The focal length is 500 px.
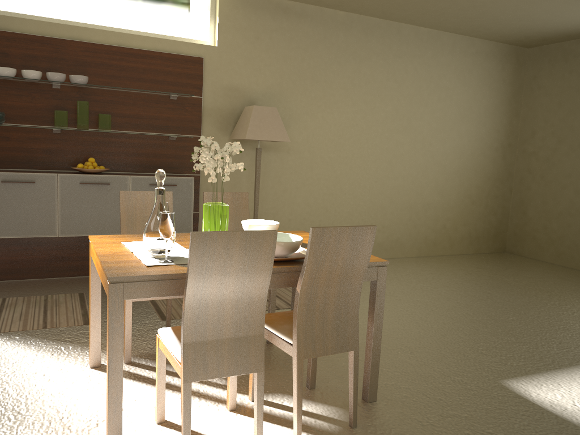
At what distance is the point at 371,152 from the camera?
6.31m

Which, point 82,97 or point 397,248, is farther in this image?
point 397,248

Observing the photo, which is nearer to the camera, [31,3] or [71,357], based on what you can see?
[71,357]

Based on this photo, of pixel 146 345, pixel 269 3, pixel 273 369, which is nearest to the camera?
pixel 273 369

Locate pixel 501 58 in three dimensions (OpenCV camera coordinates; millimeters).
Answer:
(2964, -2226, 7037)

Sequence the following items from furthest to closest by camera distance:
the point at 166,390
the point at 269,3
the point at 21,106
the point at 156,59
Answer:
the point at 269,3 > the point at 156,59 > the point at 21,106 > the point at 166,390

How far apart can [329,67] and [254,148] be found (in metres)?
1.34

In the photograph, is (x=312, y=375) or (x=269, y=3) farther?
(x=269, y=3)

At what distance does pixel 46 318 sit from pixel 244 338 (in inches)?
91.3

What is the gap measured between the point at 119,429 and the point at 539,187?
21.8ft

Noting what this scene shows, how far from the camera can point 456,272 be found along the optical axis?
20.0 ft

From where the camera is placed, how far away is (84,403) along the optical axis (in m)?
2.58

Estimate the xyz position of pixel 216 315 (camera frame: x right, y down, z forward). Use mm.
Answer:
(-301, 401, 2063)

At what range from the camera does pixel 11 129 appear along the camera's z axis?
14.9 ft

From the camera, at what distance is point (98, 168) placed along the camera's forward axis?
4.66 metres

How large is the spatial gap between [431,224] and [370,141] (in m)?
1.53

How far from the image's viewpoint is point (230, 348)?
82.9 inches

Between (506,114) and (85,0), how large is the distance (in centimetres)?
564

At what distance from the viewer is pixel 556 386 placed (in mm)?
3076

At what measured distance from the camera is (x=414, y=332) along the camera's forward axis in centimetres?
389

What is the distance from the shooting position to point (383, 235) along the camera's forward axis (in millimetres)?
6572

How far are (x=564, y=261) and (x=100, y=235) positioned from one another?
20.2 ft

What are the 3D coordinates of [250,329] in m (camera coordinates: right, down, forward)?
(-0.17, 0.48, 2.14)
